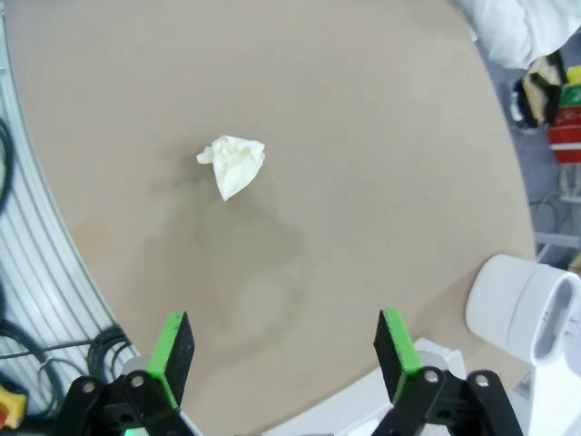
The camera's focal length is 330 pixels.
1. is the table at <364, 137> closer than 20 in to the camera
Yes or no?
Yes.
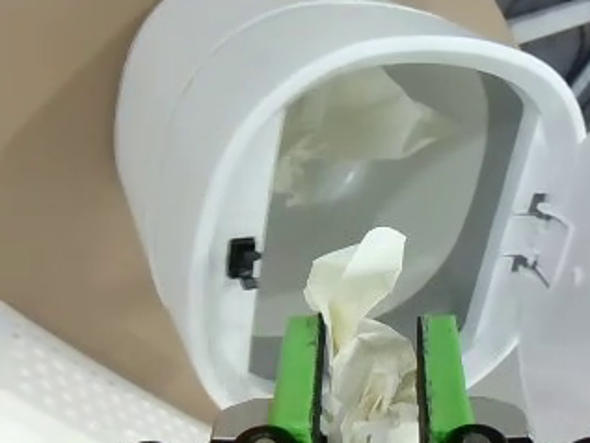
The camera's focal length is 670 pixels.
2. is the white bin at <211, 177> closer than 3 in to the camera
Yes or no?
No.
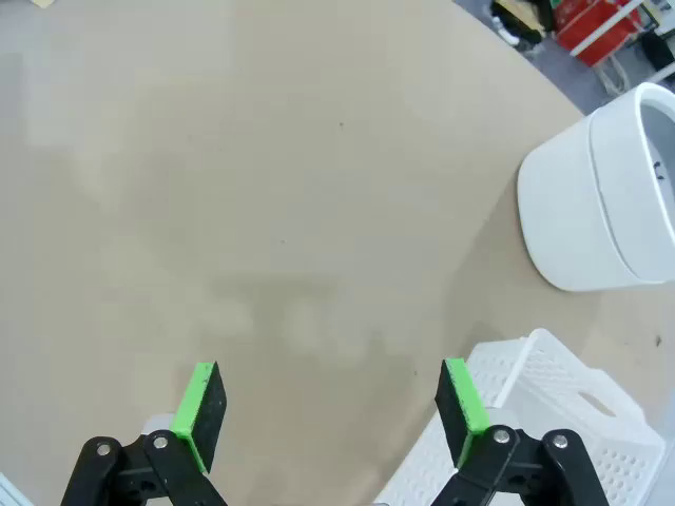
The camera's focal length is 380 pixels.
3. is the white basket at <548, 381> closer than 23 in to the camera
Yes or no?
Yes.
